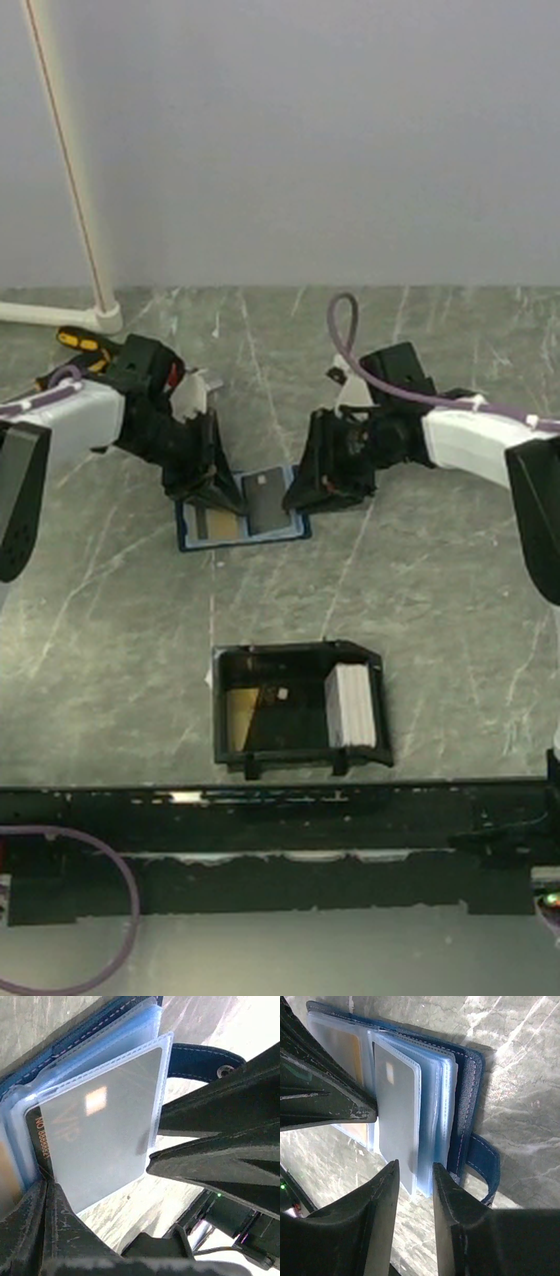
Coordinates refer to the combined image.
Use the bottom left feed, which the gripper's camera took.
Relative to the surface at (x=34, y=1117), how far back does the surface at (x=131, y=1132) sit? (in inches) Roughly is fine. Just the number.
2

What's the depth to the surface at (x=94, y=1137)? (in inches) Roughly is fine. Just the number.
6

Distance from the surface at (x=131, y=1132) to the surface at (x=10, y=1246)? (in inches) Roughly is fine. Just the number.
3

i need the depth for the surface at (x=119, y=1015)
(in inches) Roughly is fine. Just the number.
5

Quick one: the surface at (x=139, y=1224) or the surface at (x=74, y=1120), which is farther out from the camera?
surface at (x=139, y=1224)

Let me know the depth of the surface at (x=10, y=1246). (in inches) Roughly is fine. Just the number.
3

